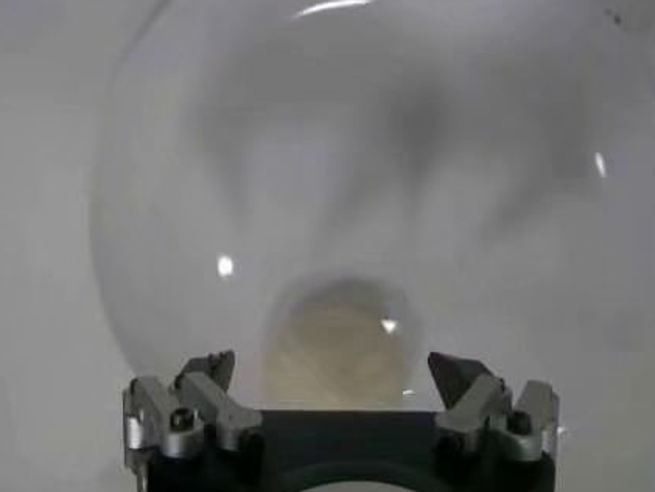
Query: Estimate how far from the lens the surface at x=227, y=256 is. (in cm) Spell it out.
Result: thirty centimetres
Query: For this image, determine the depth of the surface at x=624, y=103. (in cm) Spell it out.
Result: twenty-eight centimetres
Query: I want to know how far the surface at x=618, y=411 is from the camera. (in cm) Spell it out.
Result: thirty-two centimetres
